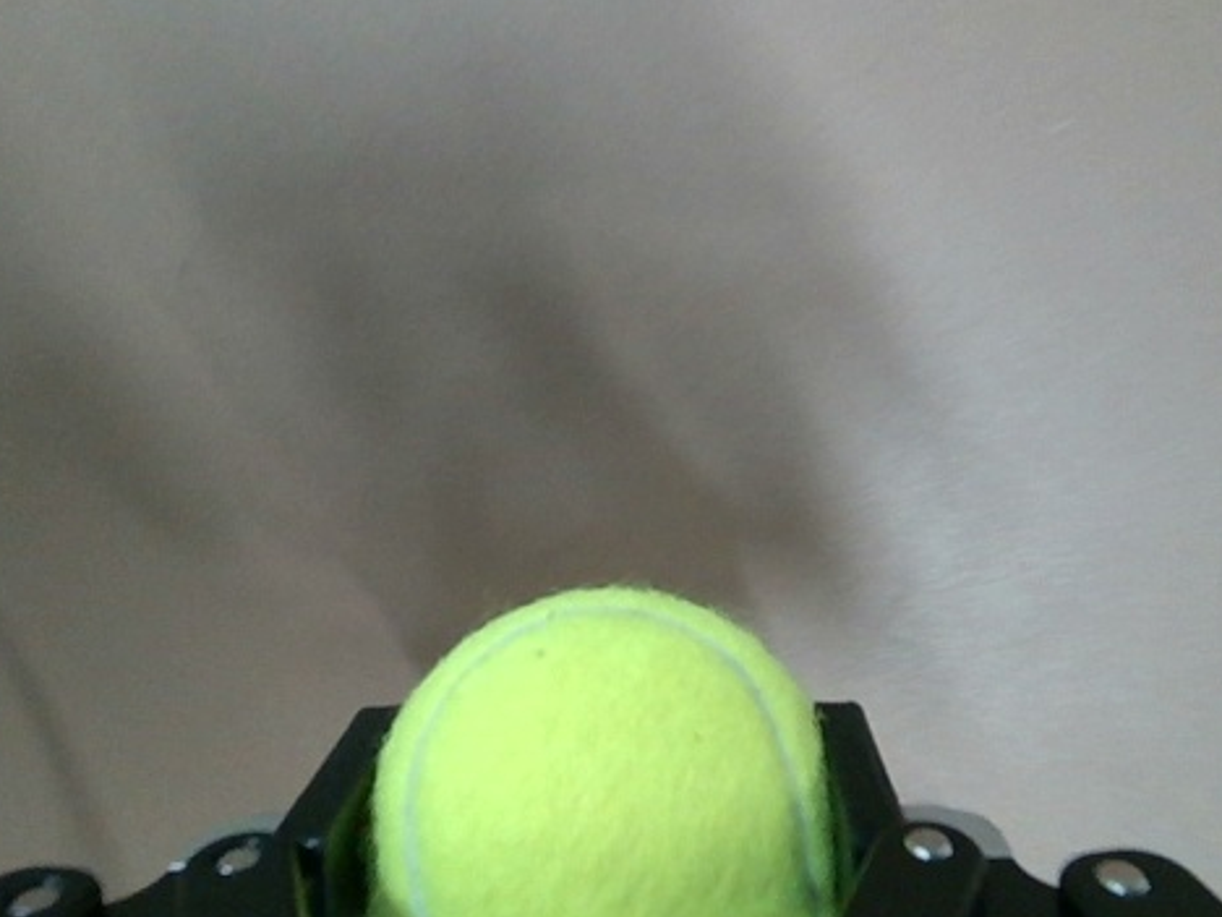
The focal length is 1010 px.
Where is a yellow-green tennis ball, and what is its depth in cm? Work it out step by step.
Pixel: (599, 808)
Endpoints: (372, 805), (826, 805)
Apparent size = 826 - 372 = 454 px
Physical size ≈ 5.8 cm
Depth = focal length × physical size / apparent size = 1010 × 5.8 / 454 = 12.9 cm
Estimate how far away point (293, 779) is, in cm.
20.6
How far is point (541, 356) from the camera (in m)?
0.199
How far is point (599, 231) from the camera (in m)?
0.198
